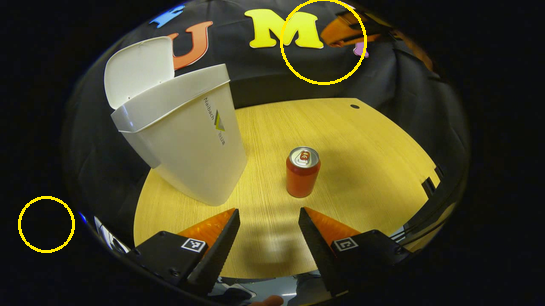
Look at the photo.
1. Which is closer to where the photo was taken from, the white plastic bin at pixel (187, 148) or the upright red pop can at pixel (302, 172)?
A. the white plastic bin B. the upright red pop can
A.
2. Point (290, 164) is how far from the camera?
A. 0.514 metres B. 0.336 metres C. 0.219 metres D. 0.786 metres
C.
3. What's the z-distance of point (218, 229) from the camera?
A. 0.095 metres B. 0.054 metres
A.
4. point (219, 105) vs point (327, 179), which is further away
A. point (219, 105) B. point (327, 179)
B.
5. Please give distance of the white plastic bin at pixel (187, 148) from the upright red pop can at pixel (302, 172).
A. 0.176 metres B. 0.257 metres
A.
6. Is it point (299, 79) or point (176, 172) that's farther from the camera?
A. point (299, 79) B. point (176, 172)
A.
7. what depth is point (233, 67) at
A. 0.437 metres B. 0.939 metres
A.
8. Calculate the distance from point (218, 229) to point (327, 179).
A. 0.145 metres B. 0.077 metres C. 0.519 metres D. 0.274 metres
D.
